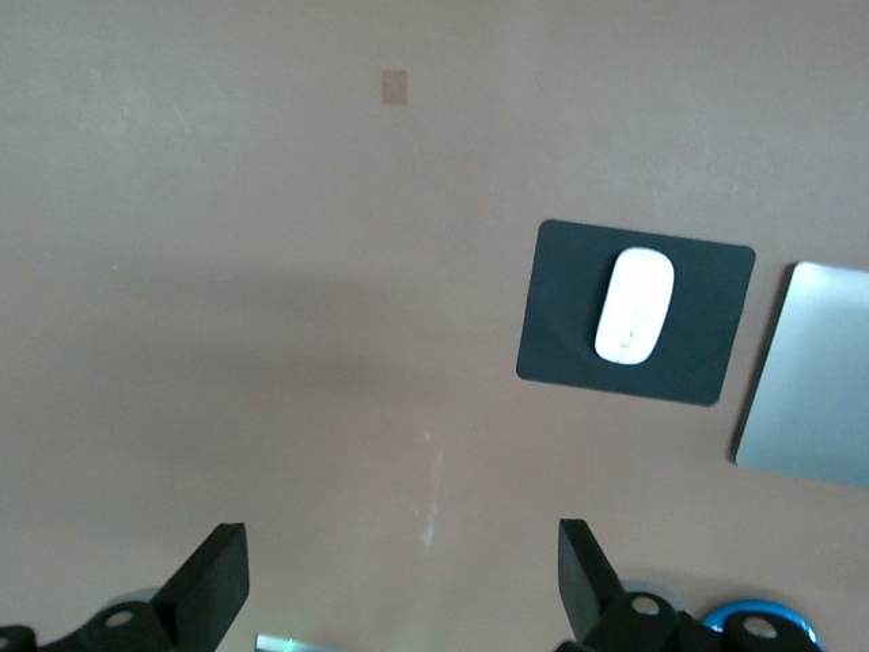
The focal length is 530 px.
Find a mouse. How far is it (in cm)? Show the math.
Position in the image: (634, 311)
Opposite edges: (621, 363), (651, 249)
Apparent size = √((651 - 621)² + (363 - 249)²) = 118 px
Actual size ≈ 11.2 cm
Distance = focal length × actual size / apparent size = 530 × 11.2 / 118 = 50.3 cm
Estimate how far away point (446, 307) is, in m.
0.535
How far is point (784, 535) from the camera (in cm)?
56.0
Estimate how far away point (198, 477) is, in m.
0.601
